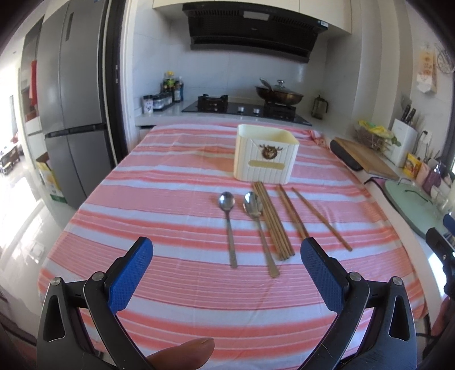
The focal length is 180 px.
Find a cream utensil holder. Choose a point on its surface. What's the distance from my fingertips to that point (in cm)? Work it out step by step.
Where the fingertips would meet: at (225, 234), depth ≈ 13.1 cm
Cream utensil holder: at (266, 152), depth ≈ 41.6 cm
Ahead = object depth - fingertip depth = 41.6 - 13.1 = 28.5 cm
Right of the fingertips ≈ 9.9 cm
Down from the fingertips ≈ -12.4 cm
Distance = sqrt(ahead^2 + right^2 + down^2) = sqrt(28.5^2 + 9.9^2 + (-12.4)^2) = 32.6 cm
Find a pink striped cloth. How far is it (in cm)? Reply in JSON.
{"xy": [263, 321], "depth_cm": 19.0}
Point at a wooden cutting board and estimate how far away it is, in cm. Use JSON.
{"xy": [365, 156], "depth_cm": 55.9}
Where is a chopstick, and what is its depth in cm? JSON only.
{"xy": [313, 210], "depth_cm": 39.3}
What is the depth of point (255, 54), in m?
1.03
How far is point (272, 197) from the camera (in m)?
0.42
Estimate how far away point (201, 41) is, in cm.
91.2
